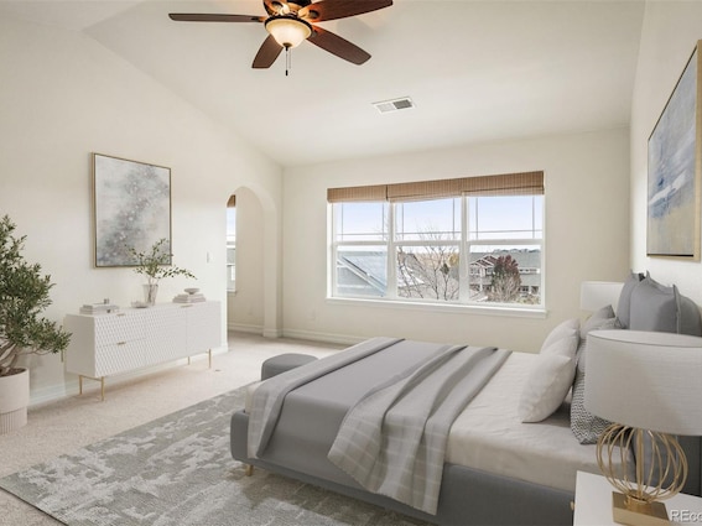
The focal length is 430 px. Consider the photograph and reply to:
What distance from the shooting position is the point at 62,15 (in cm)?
347

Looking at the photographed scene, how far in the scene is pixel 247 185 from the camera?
568 cm

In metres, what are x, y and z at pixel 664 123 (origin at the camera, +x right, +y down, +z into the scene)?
(1.53, -0.68, 2.09)

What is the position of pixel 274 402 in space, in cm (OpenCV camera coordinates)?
(-39, 71, 220)

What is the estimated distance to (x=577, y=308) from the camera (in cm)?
451

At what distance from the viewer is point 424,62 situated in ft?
11.8

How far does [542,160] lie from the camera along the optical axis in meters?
4.63

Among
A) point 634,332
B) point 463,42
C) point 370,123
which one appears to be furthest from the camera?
point 370,123

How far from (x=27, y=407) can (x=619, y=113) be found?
5.71 meters

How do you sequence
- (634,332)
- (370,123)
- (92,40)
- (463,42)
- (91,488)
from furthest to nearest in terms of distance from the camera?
(370,123)
(92,40)
(463,42)
(91,488)
(634,332)

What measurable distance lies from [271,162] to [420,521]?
5.03m

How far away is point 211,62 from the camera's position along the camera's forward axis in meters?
4.00

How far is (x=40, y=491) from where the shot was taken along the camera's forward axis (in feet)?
7.34

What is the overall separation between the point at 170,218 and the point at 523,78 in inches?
146

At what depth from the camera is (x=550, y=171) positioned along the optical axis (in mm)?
4594

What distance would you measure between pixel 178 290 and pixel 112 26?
8.45 feet

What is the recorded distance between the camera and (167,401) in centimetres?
363

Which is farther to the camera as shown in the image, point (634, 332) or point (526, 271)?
point (526, 271)

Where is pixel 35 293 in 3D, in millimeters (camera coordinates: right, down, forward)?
(-2227, 219, 3063)

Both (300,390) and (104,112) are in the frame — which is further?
(104,112)

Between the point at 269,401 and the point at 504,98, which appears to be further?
the point at 504,98

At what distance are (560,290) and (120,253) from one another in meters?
4.48

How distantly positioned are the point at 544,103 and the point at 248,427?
148 inches
